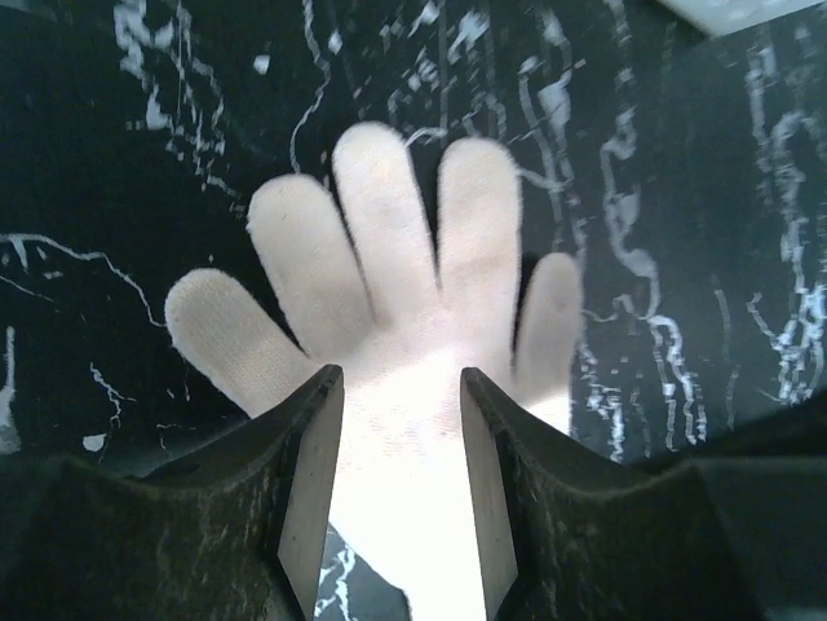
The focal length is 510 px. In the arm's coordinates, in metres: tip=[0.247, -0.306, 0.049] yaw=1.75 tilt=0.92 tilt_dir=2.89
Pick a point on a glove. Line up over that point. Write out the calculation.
Glove: at (377, 309)
Spot straight below the gripper: (356, 363)
Offset right in the picture ≈ 0.008 m
Offset up in the picture ≈ 0.018 m
Picture right, in the arm's axes = (cos(yaw), sin(yaw)) = (cos(1.75), sin(1.75)) = (-0.178, 0.984)
Picture up, in the arm's axes = (-sin(yaw), cos(yaw)) = (-0.984, -0.178)
Move = offset right × picture right + offset up × picture up = 0.008 × (-0.178, 0.984) + 0.018 × (-0.984, -0.178) = (-0.019, 0.005) m
Goal = tip + move = (0.247, -0.306) + (-0.019, 0.005) = (0.228, -0.301) m
Distance to move = √((-0.019)² + 0.005²) = 0.01965 m
Lined up to begin with (within 0.02 m)? 0.01965 < 0.02, so yes
